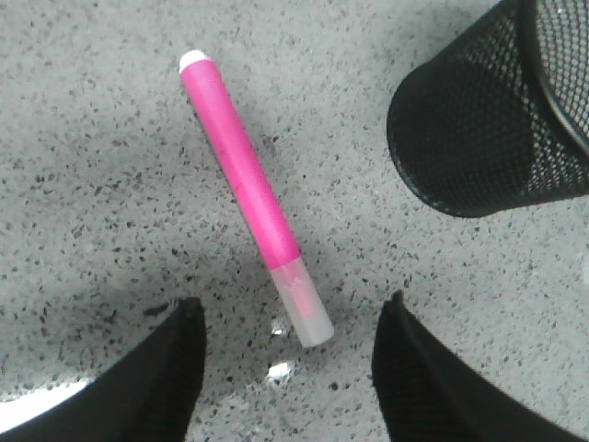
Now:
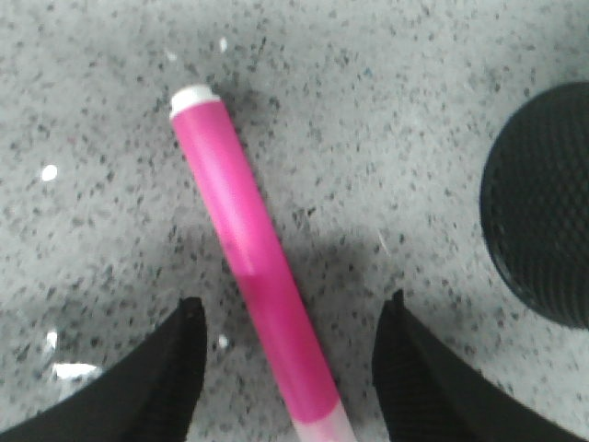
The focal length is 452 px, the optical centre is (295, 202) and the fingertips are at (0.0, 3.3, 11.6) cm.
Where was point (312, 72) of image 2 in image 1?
[271, 49]
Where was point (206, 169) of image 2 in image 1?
[206, 103]
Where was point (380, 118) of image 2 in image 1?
[318, 79]
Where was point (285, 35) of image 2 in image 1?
[252, 25]
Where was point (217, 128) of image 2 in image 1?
[212, 76]
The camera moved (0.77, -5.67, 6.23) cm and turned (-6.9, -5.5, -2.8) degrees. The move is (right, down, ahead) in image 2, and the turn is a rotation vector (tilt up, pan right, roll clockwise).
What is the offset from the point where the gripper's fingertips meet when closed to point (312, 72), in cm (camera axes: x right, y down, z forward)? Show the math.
In image 1: (271, 49)
Lens distortion: small
Corrected for the turn = (271, 49) rotated by (6.9, 5.5, 2.8) degrees = (324, -15)
Parallax in y = -15 − 72 = -87 px
Pixels from centre = -15 − 202 = -217 px
Depth = (focal length × move down − pixels from centre × move ahead) / parallax = (452 × (-5.67) − (-217) × 6.23) / (-87) = (-2562.84 − (-1351.91)) / (-87) = -1210.93 / (-87) = 13.9 cm
Right of the camera = (x − centre x) × depth / focal length = (312 − 295) × 13.9 / 452 = 0.5 cm
Down from the camera = (y − centre y) × depth / focal length = (72 − 202) × 13.9 / 452 = -4.0 cm
Offset = (right, down, depth) − fingertips = (0.5, -4.0, 13.9) − (0.0, 3.3, 11.6) = (0.5, -7.3, 2.3) cm
Between the fingers? no
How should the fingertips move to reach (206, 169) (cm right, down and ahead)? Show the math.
In image 1: (206, 103)
Lens distortion: small
Corrected for the turn = (206, 103) rotated by (6.9, 5.5, 2.8) degrees = (254, 43)
Parallax in y = 43 − 169 = -126 px
Pixels from centre = 43 − 202 = -159 px
Depth = (focal length × move down − pixels from centre × move ahead) / parallax = (452 × (-5.67) − (-159) × 6.23) / (-126) = (-2562.84 − (-990.57)) / (-126) = -1572.27 / (-126) = 12.5 cm
Right of the camera = (x − centre x) × depth / focal length = (206 − 295) × 12.5 / 452 = -2.5 cm
Down from the camera = (y − centre y) × depth / focal length = (169 − 202) × 12.5 / 452 = -0.9 cm
Offset = (right, down, depth) − fingertips = (-2.5, -0.9, 12.5) − (0.0, 3.3, 11.6) = (-2.5, -4.2, 0.9) cm
Between the fingers? no
